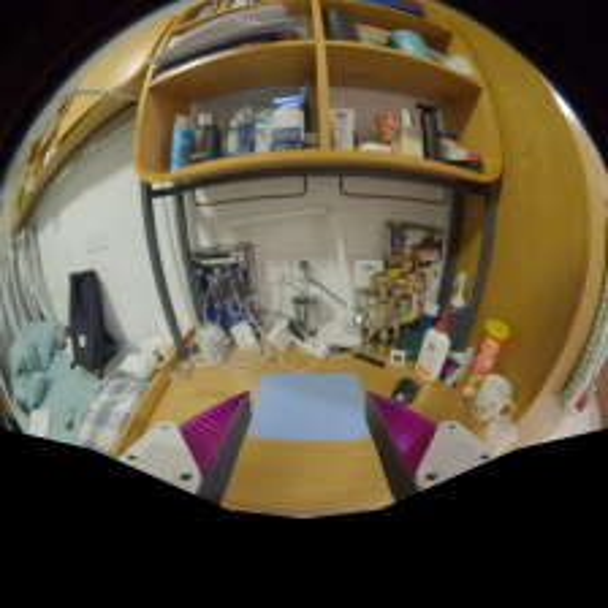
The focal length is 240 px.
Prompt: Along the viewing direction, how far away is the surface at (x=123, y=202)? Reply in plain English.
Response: Looks like 67.0 cm.

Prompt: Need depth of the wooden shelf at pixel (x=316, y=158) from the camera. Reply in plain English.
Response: The depth is 38.7 cm.

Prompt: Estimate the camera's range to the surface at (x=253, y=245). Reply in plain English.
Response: About 74.3 cm from the camera.

